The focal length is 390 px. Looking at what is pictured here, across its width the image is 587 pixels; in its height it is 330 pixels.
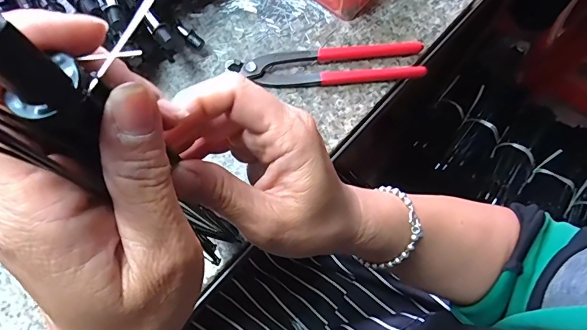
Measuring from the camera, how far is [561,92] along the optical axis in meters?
1.32

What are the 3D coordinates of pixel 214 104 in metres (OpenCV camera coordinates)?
(-0.033, -0.026, 0.166)

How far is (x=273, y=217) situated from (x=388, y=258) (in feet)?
0.37

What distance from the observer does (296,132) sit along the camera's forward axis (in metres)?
0.18

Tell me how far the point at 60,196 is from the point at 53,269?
0.066 feet

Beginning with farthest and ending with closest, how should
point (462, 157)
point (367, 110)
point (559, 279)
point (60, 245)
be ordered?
point (462, 157) > point (367, 110) > point (559, 279) > point (60, 245)

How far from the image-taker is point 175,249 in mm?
120

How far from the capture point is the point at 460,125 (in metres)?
1.04

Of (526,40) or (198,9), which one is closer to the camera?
(198,9)

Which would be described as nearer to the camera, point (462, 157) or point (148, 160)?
point (148, 160)

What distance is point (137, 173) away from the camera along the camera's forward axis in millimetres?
114

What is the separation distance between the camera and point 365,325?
434 millimetres

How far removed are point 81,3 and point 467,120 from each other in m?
0.96

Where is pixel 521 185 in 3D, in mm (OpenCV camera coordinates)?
(584, 54, 1021)

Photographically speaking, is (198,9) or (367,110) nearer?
(367,110)

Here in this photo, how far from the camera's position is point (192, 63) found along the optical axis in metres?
0.42

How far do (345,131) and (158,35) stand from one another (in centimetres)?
19.1

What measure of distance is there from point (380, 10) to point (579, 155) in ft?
2.91

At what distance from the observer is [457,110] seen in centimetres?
103.9

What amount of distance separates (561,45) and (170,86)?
1.22m

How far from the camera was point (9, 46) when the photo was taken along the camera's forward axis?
0.261 feet

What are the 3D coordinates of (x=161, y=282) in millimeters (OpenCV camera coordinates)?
(-41, 36, 119)

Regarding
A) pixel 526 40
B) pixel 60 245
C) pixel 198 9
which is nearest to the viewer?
pixel 60 245
